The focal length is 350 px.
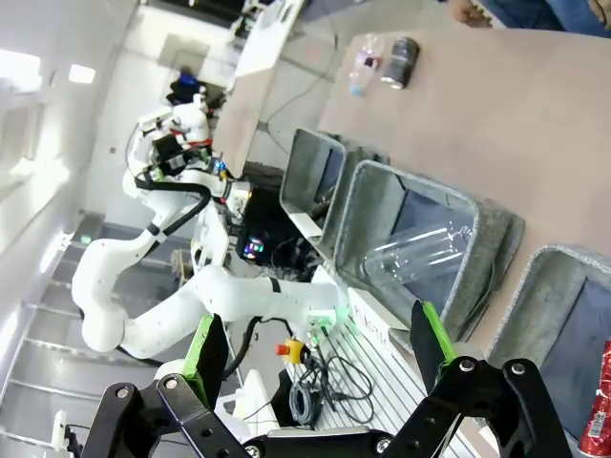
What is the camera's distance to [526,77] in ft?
1.377

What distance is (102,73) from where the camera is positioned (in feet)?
12.445

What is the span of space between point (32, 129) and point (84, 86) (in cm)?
127.5

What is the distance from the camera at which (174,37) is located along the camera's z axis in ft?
14.172

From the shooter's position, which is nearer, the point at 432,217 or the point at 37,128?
the point at 432,217

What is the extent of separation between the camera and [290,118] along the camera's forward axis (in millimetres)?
2244

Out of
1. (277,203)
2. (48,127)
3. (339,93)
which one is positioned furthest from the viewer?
(48,127)

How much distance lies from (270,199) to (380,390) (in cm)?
138.0

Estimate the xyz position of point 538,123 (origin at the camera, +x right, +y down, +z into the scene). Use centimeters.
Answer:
(33.0, -15.9, 39.9)

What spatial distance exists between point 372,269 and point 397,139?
273 mm

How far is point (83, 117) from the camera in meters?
3.642

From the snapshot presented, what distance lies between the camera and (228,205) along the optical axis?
197.5cm

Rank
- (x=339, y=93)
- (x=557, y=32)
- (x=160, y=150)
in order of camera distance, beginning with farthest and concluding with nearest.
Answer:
1. (x=339, y=93)
2. (x=160, y=150)
3. (x=557, y=32)

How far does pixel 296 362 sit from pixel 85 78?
4119mm

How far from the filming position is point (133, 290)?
13.837 feet

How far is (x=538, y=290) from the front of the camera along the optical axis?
12.83 inches

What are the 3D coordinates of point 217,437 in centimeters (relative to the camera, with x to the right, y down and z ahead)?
(-2.2, 5.1, 7.6)

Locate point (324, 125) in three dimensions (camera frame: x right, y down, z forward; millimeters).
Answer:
(54, -329, 1004)

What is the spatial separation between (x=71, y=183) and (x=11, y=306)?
1931 millimetres

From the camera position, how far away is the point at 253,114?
1.871 metres

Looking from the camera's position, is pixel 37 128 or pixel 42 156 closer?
pixel 37 128

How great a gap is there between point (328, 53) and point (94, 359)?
3.740 m

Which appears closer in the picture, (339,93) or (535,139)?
(535,139)
